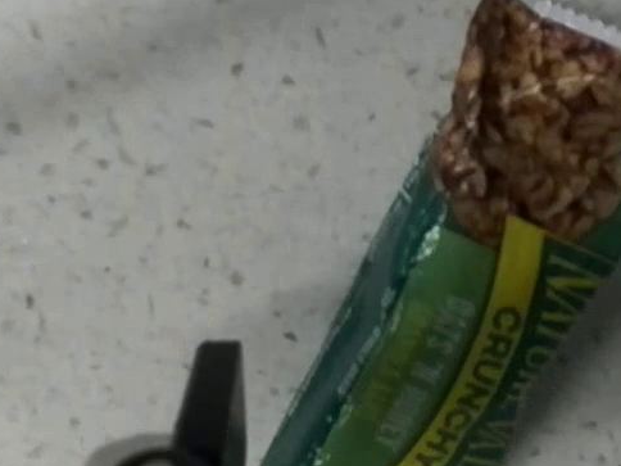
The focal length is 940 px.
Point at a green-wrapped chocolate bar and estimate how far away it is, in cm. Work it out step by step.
Pixel: (563, 152)
Endpoints: (376, 233), (570, 326)
Span in pixels = sqrt((570 - 376)^2 + (326 - 233)^2) = 215 px
True span: about 3.9 cm
Distance from the camera = focal length * true span / span in pixels = 940 * 3.9 / 215 = 17.1 cm
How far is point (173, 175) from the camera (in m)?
0.180
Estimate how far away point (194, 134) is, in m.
0.178
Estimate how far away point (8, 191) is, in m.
0.180
